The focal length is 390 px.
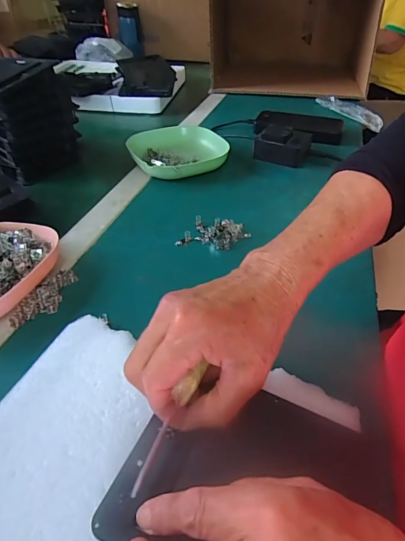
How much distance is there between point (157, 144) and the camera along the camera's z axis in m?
0.60

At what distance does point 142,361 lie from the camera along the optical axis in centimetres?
23.4

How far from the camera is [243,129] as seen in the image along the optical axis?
0.70 m

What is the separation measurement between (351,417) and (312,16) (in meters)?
1.07

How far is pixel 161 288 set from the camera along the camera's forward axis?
394 millimetres

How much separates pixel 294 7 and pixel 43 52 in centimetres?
72.6

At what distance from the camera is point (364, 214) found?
0.28 m

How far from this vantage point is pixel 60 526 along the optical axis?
229 millimetres

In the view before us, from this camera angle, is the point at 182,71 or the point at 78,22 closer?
the point at 182,71

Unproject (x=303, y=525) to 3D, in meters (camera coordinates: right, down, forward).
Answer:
(0.041, 0.101, 0.167)

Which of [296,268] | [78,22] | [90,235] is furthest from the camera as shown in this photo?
[78,22]

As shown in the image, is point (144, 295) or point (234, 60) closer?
point (144, 295)

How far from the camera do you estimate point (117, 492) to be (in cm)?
22.6

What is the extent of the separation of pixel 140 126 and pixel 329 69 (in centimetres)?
60.5

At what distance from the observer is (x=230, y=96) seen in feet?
2.75

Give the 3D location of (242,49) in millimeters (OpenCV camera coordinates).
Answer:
(106, -596, 976)

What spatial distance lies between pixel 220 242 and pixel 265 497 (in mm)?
289

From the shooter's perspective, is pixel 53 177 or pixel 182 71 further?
pixel 182 71

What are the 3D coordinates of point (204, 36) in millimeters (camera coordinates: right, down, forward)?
(5, -740, 1150)

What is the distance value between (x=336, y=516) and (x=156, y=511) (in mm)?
87

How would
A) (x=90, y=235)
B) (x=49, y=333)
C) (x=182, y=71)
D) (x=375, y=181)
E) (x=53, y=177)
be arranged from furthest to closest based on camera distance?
(x=182, y=71) > (x=53, y=177) > (x=90, y=235) > (x=49, y=333) > (x=375, y=181)

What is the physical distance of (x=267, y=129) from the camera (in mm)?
572

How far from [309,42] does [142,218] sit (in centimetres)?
87.6
